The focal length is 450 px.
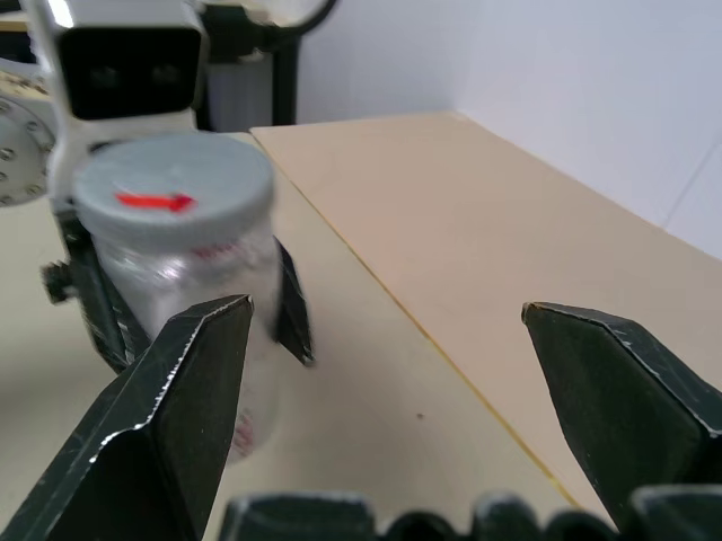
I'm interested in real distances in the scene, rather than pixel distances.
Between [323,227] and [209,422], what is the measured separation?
39.5cm

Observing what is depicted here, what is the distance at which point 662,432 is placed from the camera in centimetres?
6.2

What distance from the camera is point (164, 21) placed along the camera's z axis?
0.132m

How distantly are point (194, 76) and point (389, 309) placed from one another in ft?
0.833

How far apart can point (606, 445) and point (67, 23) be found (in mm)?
162

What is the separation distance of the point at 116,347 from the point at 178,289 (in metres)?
0.029

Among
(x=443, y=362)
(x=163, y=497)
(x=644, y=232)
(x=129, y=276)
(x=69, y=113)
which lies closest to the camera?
(x=163, y=497)

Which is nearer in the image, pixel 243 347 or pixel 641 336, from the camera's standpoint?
pixel 641 336

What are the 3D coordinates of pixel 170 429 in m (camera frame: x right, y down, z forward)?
(-0.025, 0.022, 0.061)

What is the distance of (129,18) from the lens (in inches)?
5.03

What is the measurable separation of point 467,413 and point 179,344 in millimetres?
259

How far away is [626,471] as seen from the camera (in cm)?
6.9

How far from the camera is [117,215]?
98 millimetres

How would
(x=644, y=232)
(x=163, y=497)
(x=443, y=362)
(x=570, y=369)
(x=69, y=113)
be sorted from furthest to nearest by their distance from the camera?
(x=644, y=232) > (x=443, y=362) > (x=69, y=113) > (x=570, y=369) > (x=163, y=497)

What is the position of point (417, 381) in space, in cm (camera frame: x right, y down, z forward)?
(4.3, 7.6, 31.1)

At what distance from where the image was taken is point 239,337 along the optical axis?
94 millimetres

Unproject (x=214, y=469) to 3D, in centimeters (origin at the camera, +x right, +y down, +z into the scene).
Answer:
(-2.4, 3.4, 7.6)

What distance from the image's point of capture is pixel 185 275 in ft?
0.346

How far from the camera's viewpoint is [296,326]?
13.8 cm

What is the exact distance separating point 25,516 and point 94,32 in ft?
0.413

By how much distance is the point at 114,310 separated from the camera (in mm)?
124

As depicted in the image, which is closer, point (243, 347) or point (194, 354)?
point (194, 354)
